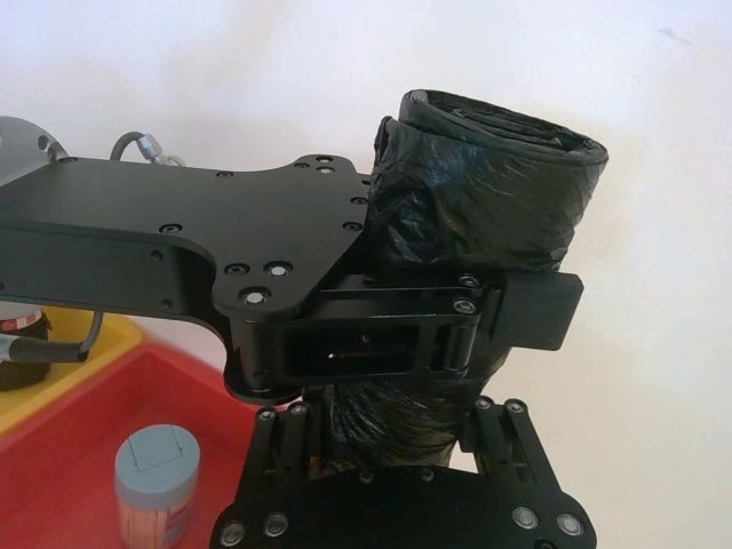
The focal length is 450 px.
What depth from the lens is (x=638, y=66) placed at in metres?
0.197

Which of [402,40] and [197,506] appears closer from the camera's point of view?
[402,40]

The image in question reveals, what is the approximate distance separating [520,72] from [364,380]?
7.06 inches

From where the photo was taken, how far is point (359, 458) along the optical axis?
141mm

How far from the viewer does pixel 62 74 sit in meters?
0.310

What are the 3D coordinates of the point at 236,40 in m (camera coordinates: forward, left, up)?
(0.256, 0.073, 0.134)

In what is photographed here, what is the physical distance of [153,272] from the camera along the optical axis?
4.02 inches

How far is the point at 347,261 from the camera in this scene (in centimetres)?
11.3

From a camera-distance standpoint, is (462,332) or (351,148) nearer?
(462,332)

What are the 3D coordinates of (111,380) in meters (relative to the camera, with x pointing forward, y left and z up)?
(0.341, 0.192, -0.081)

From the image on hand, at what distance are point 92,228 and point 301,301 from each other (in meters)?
0.049

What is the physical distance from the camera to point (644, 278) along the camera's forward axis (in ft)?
0.754

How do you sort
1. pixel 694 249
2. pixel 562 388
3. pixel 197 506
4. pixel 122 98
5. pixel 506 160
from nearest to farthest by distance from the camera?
1. pixel 506 160
2. pixel 694 249
3. pixel 562 388
4. pixel 122 98
5. pixel 197 506

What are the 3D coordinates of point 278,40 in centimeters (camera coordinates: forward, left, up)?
(24.8, 4.7, 13.0)

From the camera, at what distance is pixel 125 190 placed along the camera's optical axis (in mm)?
116

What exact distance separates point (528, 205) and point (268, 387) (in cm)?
7.0

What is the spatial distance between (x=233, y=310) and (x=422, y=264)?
46mm

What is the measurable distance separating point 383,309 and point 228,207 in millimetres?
47

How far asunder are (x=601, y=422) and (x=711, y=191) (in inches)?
5.67

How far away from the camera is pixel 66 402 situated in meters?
0.309

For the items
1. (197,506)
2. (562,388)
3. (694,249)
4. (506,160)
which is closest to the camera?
(506,160)

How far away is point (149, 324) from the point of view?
1.262ft

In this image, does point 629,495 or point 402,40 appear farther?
point 629,495
